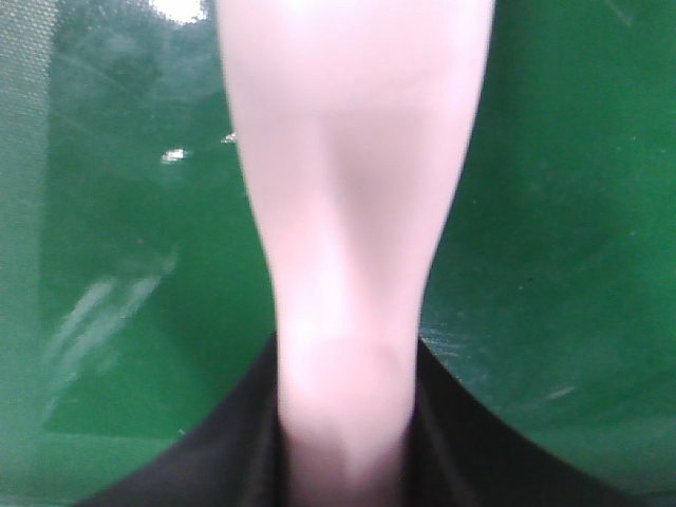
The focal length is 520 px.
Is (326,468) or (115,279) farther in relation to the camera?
(115,279)

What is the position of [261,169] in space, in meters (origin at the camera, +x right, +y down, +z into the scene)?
(-0.014, -0.012, 0.096)

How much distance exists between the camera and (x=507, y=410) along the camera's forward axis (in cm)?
18.5

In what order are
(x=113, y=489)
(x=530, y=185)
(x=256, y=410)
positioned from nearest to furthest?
(x=113, y=489)
(x=256, y=410)
(x=530, y=185)

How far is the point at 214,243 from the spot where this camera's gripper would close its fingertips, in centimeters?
6.3

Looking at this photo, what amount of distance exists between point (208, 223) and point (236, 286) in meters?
0.02

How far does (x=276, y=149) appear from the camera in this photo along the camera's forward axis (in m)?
0.09

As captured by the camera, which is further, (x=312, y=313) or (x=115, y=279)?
(x=115, y=279)

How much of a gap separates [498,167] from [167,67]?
97mm

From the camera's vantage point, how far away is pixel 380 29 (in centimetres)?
8.2

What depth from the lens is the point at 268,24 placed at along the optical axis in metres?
0.09

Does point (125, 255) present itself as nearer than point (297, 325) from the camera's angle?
No

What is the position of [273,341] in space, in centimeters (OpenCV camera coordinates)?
(-1.5, 2.4, 11.6)

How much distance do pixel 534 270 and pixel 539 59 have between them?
0.06m

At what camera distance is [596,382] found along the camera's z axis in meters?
0.18

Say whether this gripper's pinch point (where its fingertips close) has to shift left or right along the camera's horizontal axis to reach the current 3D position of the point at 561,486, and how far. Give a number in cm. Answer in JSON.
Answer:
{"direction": "right", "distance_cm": 2.6}

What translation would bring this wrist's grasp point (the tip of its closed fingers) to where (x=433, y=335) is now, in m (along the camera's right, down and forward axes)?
(0.032, 0.004, 0.057)

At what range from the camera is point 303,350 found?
9.1 centimetres

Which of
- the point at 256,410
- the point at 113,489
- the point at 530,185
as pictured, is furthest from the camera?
the point at 530,185

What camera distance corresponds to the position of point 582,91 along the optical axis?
14.5 centimetres

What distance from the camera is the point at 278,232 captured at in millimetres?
91

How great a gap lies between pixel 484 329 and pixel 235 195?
0.09 m

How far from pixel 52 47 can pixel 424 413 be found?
0.13 metres

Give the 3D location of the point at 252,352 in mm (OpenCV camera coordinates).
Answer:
(-30, 40, 178)

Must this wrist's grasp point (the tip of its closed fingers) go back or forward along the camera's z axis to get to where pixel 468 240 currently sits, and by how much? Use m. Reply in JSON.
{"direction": "forward", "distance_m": 0.042}

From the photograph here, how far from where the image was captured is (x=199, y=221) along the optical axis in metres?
0.16

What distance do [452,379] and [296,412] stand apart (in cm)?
2.9
